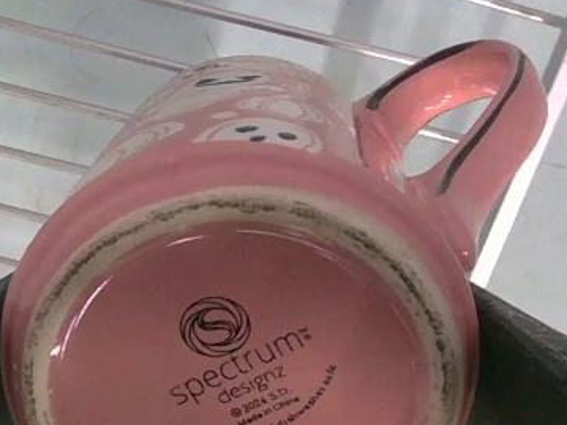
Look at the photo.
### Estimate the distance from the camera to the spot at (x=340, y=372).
Close to 112 mm.

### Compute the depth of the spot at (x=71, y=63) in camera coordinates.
Estimated at 279 mm.

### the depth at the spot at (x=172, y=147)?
108 mm.

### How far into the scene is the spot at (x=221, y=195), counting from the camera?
103 mm or so.

